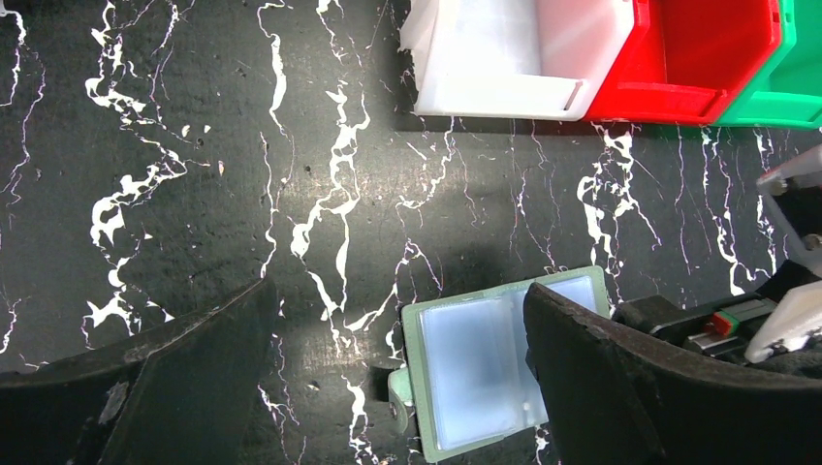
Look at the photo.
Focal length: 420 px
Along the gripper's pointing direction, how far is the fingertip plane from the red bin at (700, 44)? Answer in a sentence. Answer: Projected onto the approach axis, the distance from the fingertips to the red bin at (700, 44) comes to 0.235 metres.
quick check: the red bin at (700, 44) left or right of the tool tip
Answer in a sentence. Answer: From the hand's current position, the red bin at (700, 44) is to the right.
